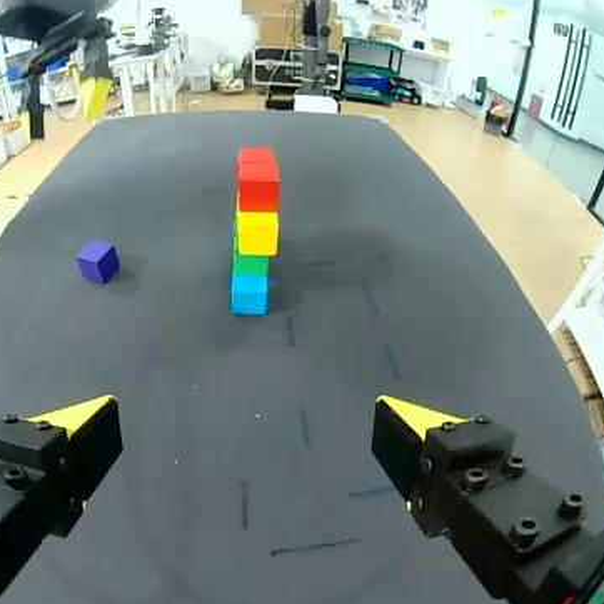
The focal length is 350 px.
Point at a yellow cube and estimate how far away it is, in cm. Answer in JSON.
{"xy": [257, 227], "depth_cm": 26.7}
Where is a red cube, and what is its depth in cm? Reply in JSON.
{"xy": [257, 177], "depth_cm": 25.9}
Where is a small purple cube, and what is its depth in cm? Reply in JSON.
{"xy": [99, 257], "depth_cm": 32.0}
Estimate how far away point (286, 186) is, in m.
0.487
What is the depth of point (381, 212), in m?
0.447
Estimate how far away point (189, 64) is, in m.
3.652
